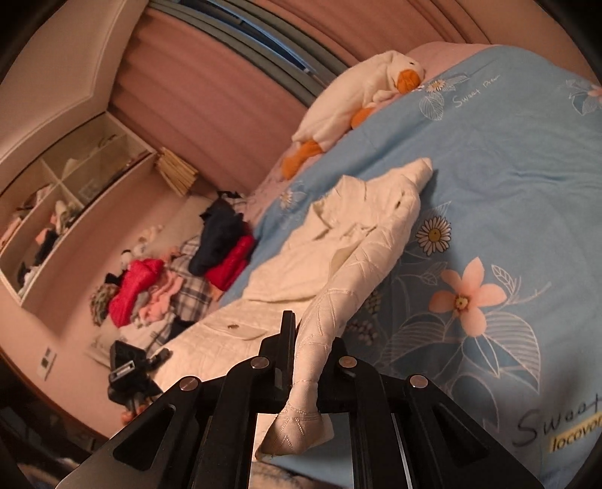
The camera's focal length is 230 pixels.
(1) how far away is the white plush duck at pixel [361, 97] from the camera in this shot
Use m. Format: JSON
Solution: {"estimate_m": 0.596}
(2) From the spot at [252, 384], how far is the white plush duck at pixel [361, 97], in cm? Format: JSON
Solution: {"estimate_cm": 79.5}
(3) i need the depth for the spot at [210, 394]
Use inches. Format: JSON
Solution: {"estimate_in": 2.6}
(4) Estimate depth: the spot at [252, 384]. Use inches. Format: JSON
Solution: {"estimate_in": 2.7}
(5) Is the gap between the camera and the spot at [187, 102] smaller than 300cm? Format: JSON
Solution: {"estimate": true}
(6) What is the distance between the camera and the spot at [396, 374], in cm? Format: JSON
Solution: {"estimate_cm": 19.5}
